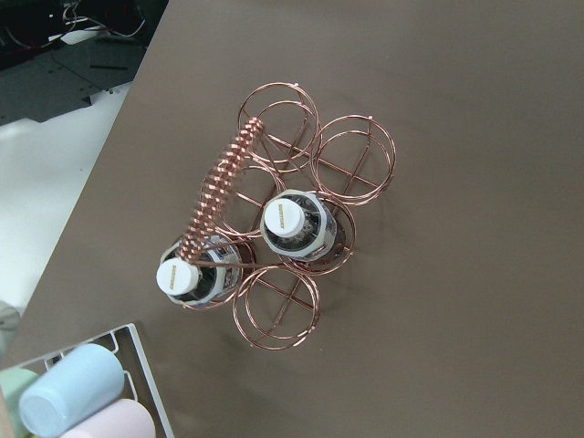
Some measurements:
nearer item, the copper basket seen at <217, 195> vs pixel <239, 208> ... The copper basket seen at <217, 195>.
pixel <213, 402> depth from viewpoint ... 56 centimetres.
sensor-to-pixel <303, 360> distance ... 53 centimetres.
direct distance pixel <348, 269>–pixel <303, 360> ... 13 centimetres.
estimated depth of pixel <348, 269> ... 52 centimetres.
sensor-to-pixel <420, 170> distance ... 51 centimetres.
